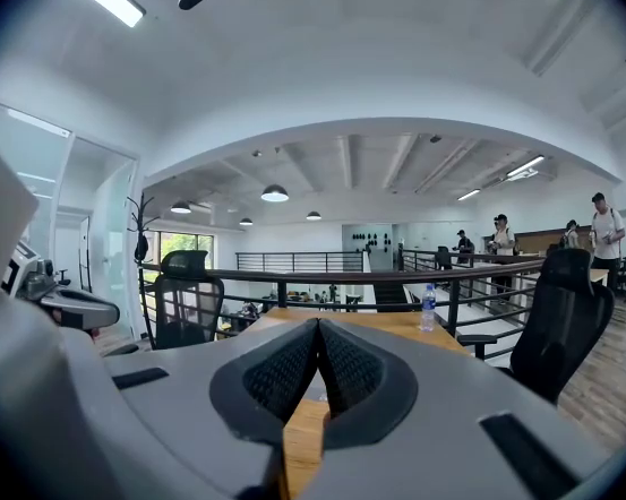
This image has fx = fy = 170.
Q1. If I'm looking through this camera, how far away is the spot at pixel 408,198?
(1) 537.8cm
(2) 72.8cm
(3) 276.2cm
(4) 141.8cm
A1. 1

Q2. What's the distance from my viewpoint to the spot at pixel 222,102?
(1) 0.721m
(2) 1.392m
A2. 2

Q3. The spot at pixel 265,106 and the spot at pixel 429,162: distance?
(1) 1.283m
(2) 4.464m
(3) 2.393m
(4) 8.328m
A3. 2

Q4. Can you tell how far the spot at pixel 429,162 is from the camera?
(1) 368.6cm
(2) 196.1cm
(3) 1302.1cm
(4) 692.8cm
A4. 1

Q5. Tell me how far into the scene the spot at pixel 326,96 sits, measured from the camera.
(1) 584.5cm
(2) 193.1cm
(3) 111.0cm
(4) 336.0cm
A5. 3

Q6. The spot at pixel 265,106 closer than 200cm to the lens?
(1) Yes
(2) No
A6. 1

